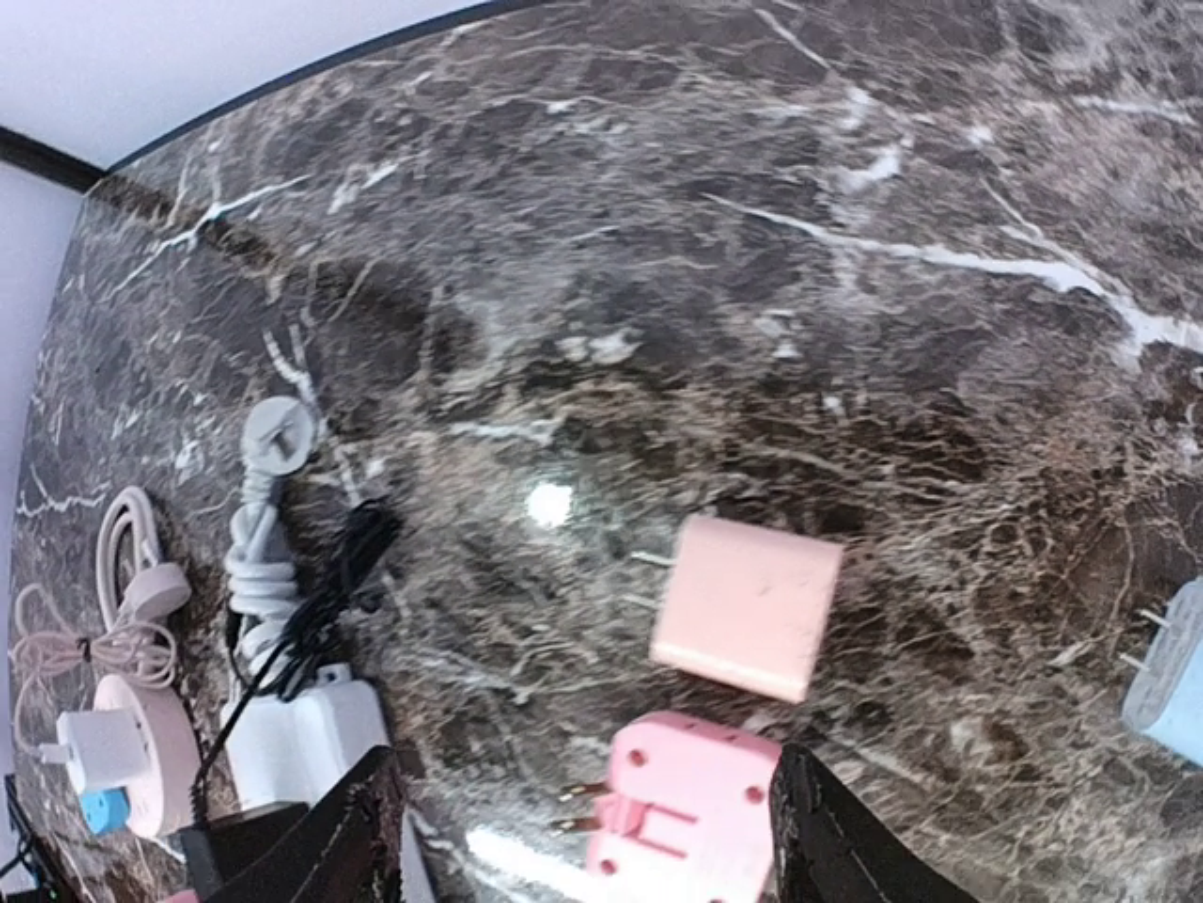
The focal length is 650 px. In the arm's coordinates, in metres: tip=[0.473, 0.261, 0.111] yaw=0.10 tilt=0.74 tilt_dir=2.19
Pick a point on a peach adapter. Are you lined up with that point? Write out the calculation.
Peach adapter: pixel (749, 593)
Where the gripper would land if lowered vertically: (726, 680)
Gap right in the image ≈ 0.012 m
Gap up in the image ≈ 0.028 m
Image right, in the arm's axes = (cos(yaw), sin(yaw)) = (cos(0.10), sin(0.10)) = (0.995, 0.100)
Image up, in the arm's axes = (-sin(yaw), cos(yaw)) = (-0.100, 0.995)
Move = gap right × image right + gap up × image up = 0.012 × (0.995, 0.100) + 0.028 × (-0.100, 0.995) = (0.009, 0.029) m
Goal = tip + move = (0.473, 0.261) + (0.009, 0.029) = (0.482, 0.290) m
Length of the move = √(0.009² + 0.029²) = 0.030 m
Lined up (within 0.02 m)? 0.030 ≥ 0.02, so no
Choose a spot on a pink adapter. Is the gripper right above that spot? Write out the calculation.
Pink adapter: pixel (683, 828)
Where the gripper would land if lowered vertically: (726, 680)
Gap right in the image ≈ -0.008 m
Gap up in the image ≈ -0.042 m
Image right, in the arm's axes = (cos(yaw), sin(yaw)) = (cos(0.10), sin(0.10)) = (0.995, 0.100)
Image up, in the arm's axes = (-sin(yaw), cos(yaw)) = (-0.100, 0.995)
Move = gap right × image right + gap up × image up = -0.008 × (0.995, 0.100) + (-0.042) × (-0.100, 0.995) = (-0.004, -0.043) m
Goal = tip + move = (0.473, 0.261) + (-0.004, -0.043) = (0.469, 0.218) m
Length of the move = √((-0.004)² + (-0.043)²) = 0.043 m
Lined up (within 0.02 m)? 0.043 ≥ 0.02, so no
